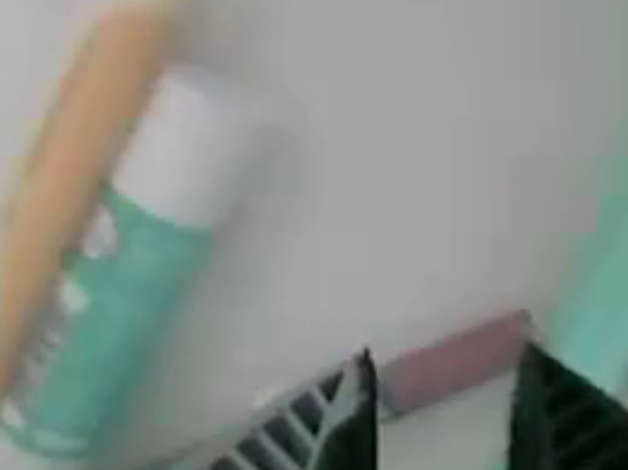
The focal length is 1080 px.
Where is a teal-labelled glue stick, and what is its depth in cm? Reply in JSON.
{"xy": [125, 276], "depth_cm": 19.7}
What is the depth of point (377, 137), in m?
0.191
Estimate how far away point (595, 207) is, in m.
0.188
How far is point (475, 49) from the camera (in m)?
0.186
